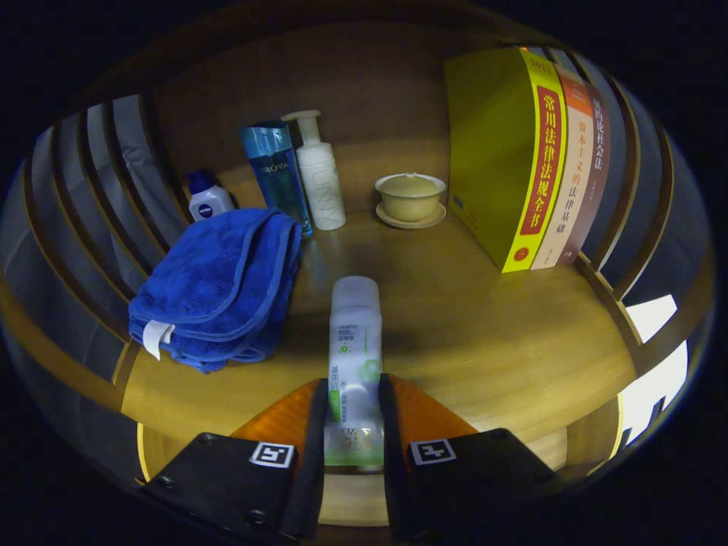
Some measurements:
Give me the depth of the wooden countertop at (491, 341). [millimeters] Tell me briefly.
Approximately 214 mm.
Quick one: depth of the saucer at (409, 225) (millimeters)? Tell me briefly.
Depth: 345 mm.
Along the viewing direction, how far away is the small blue-capped bottle at (208, 199) (millimeters)? Tell me briefly.
285 mm or so.
how far away is the white pump bottle at (320, 174) from the camera in this shot
[millimeters] Tell me briefly.
It's 294 mm away.
Depth estimate for the surface at (371, 252), please. [millimeters] Tell me briefly.
The depth is 329 mm.
Could you estimate how far the surface at (151, 331) is from the camera (millimeters)? Tell me briefly.
It's 152 mm away.
